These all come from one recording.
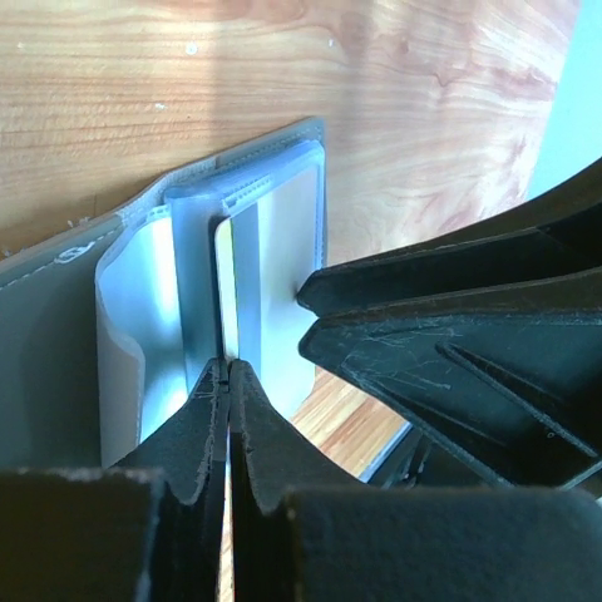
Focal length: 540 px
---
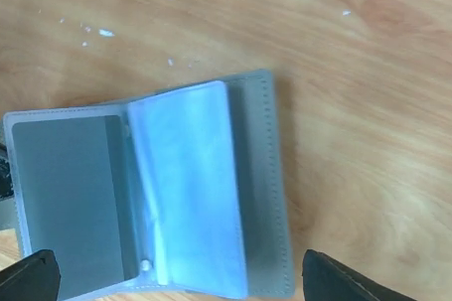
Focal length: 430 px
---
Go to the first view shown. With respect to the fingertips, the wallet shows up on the left side of the frame.
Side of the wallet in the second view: left.
